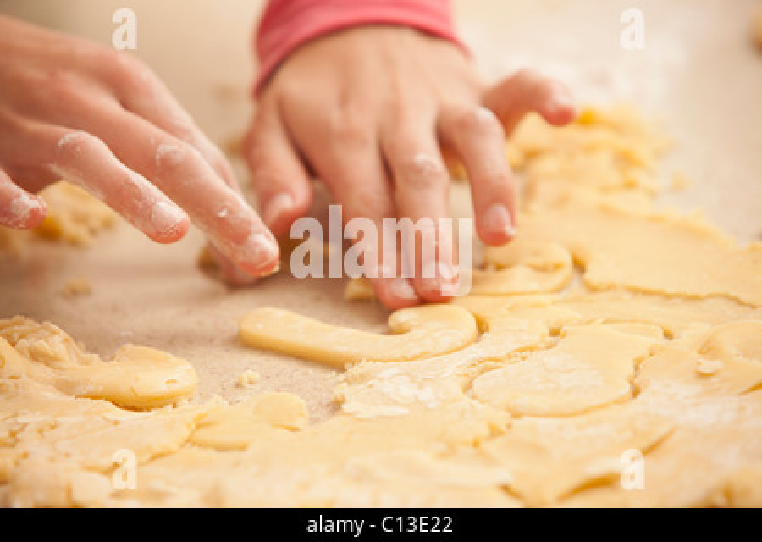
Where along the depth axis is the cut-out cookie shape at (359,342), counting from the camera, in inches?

14.4 in

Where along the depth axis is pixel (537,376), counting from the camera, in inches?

13.4 in

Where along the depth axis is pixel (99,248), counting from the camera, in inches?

18.0 in

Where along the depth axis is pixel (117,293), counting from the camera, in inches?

16.6 in

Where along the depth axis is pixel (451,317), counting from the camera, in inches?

14.8 in

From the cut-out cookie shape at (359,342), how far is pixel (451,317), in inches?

1.2 in

